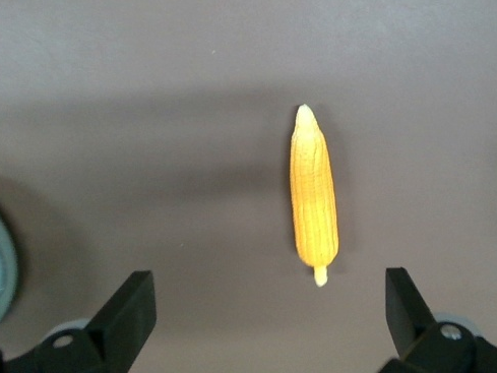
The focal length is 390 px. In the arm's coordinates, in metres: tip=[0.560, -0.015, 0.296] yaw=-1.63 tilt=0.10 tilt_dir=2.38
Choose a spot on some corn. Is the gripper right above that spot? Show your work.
Corn: at (314, 196)
Going straight down, the gripper lands at: (300, 139)
Offset right in the image ≈ 0.014 m
Offset up in the image ≈ -0.062 m
Image right, in the arm's axes = (cos(yaw), sin(yaw)) = (cos(-1.63), sin(-1.63)) = (-0.059, -0.998)
Image up, in the arm's axes = (-sin(yaw), cos(yaw)) = (0.998, -0.059)
Move = offset right × image right + offset up × image up = 0.014 × (-0.059, -0.998) + (-0.062) × (0.998, -0.059) = (-0.063, -0.010) m
Target = tip + move = (0.560, -0.015) + (-0.063, -0.010) = (0.497, -0.025) m
Length of the move = √((-0.063)² + (-0.010)²) = 0.064 m
Lined up (within 0.02 m)? 0.064 ≥ 0.02, so no
